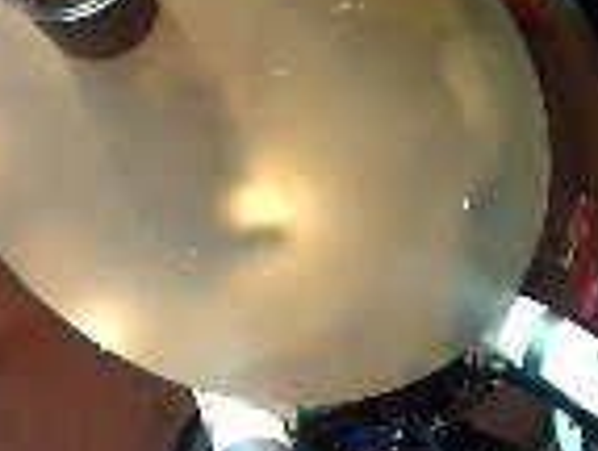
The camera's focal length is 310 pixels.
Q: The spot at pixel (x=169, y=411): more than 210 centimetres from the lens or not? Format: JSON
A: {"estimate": false}
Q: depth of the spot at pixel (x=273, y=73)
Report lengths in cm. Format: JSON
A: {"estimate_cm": 32.9}
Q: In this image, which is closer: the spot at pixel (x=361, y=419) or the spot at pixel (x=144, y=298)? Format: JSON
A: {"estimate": "spot at pixel (x=144, y=298)"}
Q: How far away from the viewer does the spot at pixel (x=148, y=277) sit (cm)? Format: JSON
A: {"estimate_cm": 29.7}
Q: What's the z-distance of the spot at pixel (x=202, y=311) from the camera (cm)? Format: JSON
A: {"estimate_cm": 31.8}
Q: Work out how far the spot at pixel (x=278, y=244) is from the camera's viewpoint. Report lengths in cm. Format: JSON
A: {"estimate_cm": 33.8}
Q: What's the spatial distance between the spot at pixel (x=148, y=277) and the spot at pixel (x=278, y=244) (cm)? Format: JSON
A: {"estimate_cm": 13.9}
